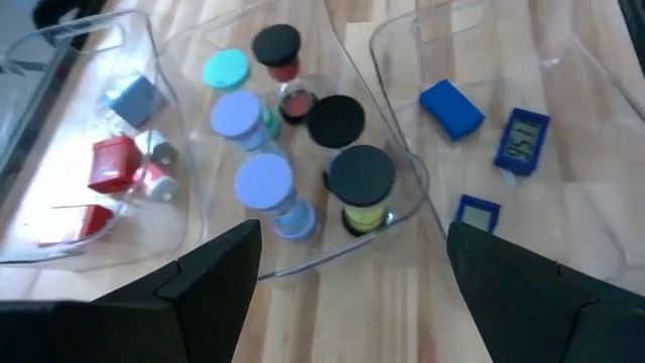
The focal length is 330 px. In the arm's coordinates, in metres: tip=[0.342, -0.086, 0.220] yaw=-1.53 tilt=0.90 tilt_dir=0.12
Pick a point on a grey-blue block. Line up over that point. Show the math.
Grey-blue block: pixel (135, 99)
Where the gripper would land: (361, 326)
Error right in the picture ≈ -0.255 m
Error up in the picture ≈ 0.250 m
Picture right, in the arm's axes = (cos(yaw), sin(yaw)) = (cos(-1.53), sin(-1.53)) = (0.041, -0.999)
Picture up, in the arm's axes = (-sin(yaw), cos(yaw)) = (0.999, 0.041)
Move = error right × picture right + error up × picture up = -0.255 × (0.041, -0.999) + 0.250 × (0.999, 0.041) = (0.239, 0.265) m
Goal = tip + move = (0.342, -0.086) + (0.239, 0.265) = (0.581, 0.179) m
Distance to move = √(0.239² + 0.265²) = 0.357 m
Lined up before moving (within 0.02 m)? 0.357 ≥ 0.02, so no
